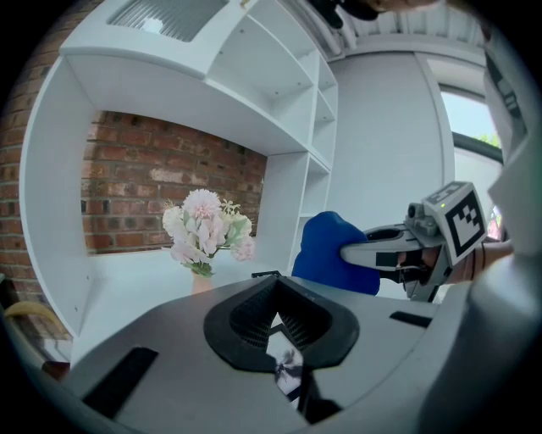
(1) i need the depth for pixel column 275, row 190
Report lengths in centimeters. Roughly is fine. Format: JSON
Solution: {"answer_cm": 57}
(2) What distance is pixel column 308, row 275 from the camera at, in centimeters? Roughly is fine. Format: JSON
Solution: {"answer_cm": 18}
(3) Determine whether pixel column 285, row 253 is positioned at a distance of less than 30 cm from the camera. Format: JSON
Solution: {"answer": false}
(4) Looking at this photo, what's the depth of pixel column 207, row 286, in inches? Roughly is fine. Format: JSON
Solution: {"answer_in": 10}
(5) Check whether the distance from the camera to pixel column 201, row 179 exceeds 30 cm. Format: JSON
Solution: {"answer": true}
